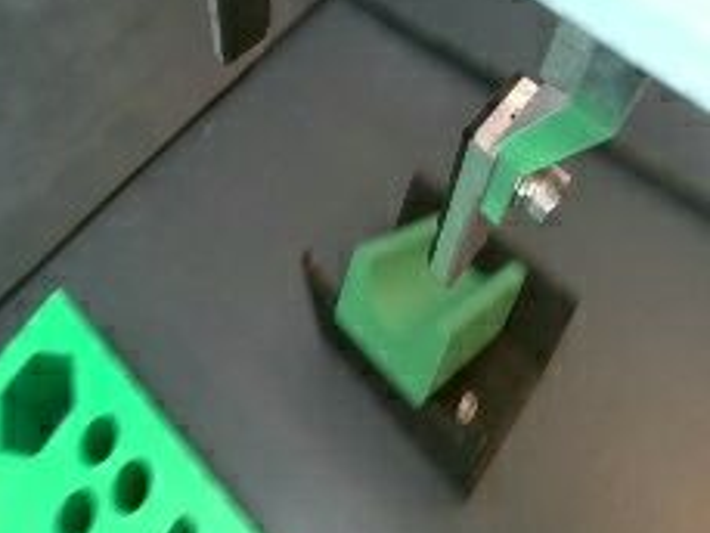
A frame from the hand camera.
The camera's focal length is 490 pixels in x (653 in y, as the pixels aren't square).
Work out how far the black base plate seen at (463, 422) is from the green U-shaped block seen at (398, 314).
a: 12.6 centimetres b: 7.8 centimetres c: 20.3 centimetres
b
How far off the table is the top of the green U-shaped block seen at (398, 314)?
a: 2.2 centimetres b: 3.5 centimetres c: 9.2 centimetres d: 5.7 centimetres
c
